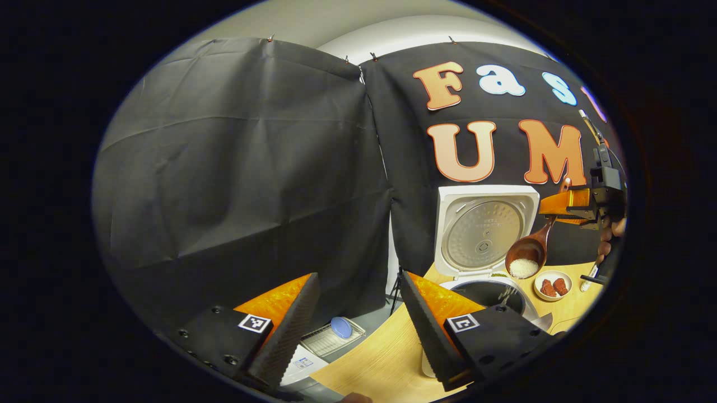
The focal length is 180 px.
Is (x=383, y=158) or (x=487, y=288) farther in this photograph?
(x=383, y=158)

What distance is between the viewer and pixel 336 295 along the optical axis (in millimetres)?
860

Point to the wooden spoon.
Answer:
(529,254)

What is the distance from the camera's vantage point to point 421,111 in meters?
0.80

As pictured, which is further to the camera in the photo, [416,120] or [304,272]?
[416,120]

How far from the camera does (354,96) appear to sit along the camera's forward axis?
0.88 meters

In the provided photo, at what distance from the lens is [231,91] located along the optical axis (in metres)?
0.35

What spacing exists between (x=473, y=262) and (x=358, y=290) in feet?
2.93

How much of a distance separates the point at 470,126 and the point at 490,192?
582mm

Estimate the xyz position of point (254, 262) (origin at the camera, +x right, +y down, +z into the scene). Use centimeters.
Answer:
(-32.1, 20.4, 45.6)

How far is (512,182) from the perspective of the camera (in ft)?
1.84

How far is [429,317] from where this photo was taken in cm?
7.5

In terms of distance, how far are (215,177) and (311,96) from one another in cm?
56.5

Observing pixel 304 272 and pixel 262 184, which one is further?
pixel 304 272

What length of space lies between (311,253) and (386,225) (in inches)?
22.36

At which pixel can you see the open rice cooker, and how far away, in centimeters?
(486, 263), 34.9 centimeters

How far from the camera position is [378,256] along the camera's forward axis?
1094 millimetres

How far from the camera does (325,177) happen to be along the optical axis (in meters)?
0.69

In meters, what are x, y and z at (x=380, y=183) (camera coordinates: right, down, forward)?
(0.122, -0.133, 1.008)
